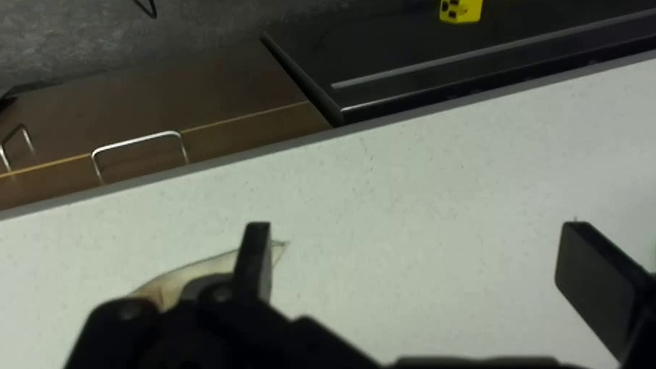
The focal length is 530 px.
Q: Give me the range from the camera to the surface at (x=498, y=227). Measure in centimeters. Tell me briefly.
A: 64.9 centimetres or so.
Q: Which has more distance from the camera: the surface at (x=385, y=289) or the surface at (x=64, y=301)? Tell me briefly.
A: The surface at (x=385, y=289).
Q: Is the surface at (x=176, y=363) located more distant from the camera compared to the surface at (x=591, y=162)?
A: nope
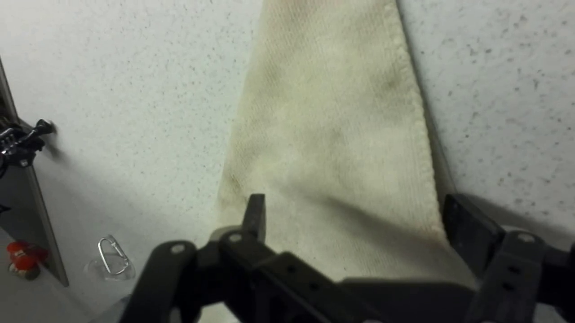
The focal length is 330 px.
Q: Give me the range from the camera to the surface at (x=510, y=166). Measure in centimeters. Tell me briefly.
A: 14.8 centimetres or so.
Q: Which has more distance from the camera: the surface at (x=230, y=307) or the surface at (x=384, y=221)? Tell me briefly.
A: The surface at (x=384, y=221).
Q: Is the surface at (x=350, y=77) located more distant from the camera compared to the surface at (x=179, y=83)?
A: nope
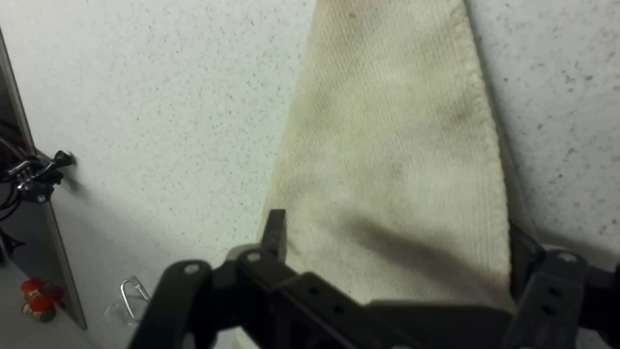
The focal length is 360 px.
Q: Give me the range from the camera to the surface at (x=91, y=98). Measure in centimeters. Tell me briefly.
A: 33.4 centimetres or so.
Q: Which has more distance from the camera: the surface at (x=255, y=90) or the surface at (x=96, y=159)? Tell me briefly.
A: The surface at (x=96, y=159).
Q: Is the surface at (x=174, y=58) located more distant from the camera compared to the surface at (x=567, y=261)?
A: yep
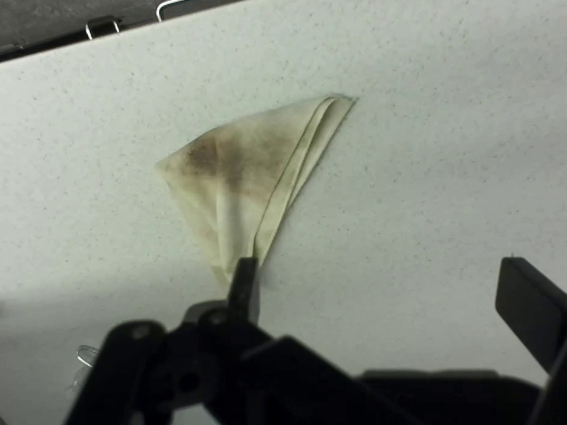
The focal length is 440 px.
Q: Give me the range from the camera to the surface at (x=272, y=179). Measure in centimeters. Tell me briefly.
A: 46.0 centimetres or so.
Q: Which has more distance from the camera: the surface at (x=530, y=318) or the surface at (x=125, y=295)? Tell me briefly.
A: The surface at (x=125, y=295).
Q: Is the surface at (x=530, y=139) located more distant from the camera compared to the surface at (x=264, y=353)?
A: yep
